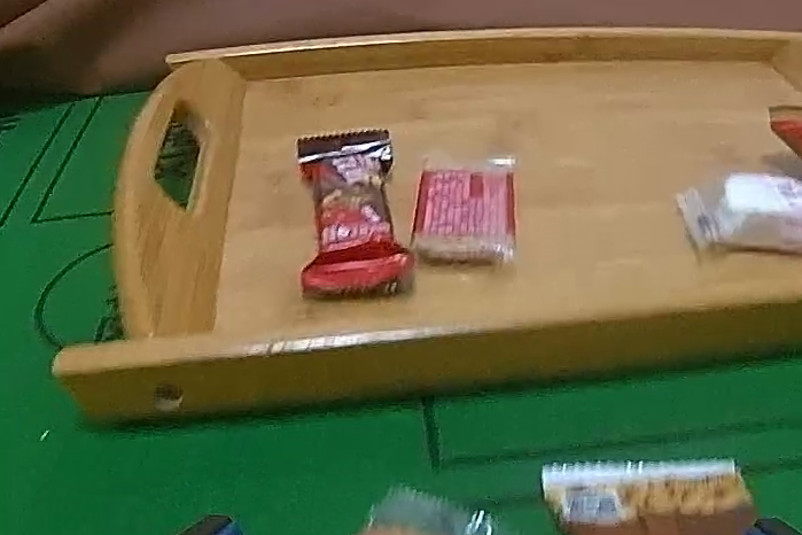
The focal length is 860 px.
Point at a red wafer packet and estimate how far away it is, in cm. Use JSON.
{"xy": [464, 199], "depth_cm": 31.6}
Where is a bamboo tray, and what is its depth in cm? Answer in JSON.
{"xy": [573, 342], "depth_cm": 25.1}
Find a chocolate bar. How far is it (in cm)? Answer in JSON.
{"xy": [349, 216], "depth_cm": 28.7}
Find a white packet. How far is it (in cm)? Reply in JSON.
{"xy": [768, 210], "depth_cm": 29.6}
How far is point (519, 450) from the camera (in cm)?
24.1
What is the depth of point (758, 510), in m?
0.22
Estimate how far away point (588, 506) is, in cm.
21.6
